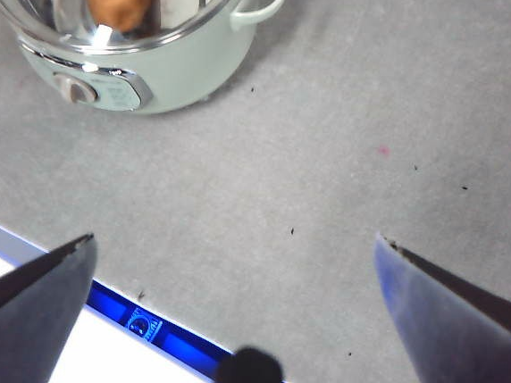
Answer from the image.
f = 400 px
fingertip approach distance the pot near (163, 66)	24 cm
the pot alignment move from the gripper's centerline	Left: 7 cm, up: 3 cm
